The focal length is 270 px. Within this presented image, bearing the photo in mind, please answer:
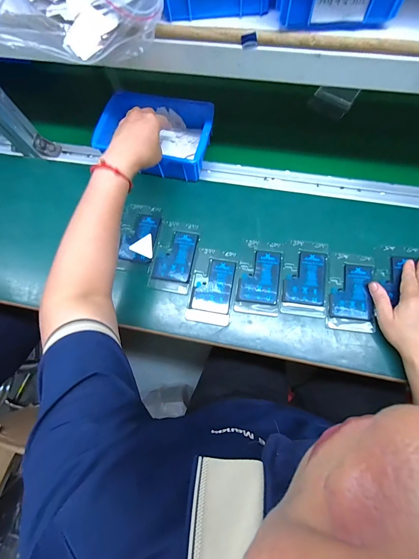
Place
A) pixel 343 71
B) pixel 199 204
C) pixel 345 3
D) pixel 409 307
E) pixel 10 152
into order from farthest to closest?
pixel 10 152 → pixel 199 204 → pixel 409 307 → pixel 343 71 → pixel 345 3

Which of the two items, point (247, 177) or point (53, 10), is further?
point (247, 177)

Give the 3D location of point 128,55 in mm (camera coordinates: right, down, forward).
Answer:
(-96, -262, 320)

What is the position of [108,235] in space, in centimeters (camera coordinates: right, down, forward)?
(-13.5, -5.8, 36.6)

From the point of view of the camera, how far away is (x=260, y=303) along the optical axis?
17.86 inches

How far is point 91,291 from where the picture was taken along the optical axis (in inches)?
13.49

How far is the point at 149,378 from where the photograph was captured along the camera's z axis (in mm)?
1036

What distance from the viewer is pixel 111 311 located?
1.193 feet

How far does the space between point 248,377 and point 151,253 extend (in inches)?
12.96

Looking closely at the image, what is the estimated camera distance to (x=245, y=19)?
0.314 meters

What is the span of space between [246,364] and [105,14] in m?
0.598

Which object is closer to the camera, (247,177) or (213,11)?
(213,11)

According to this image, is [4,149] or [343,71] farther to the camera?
[4,149]

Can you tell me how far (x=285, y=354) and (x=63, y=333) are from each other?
317mm

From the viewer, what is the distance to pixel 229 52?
33.6cm

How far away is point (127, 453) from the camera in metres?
0.192

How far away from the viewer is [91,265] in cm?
34.6

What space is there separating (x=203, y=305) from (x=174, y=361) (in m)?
0.683

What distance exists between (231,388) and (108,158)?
465 mm

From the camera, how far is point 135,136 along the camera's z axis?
37.8 centimetres

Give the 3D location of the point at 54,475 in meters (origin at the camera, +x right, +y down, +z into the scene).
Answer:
(-0.101, 0.127, 0.177)

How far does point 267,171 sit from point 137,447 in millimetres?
488

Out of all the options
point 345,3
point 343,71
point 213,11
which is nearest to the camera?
point 345,3
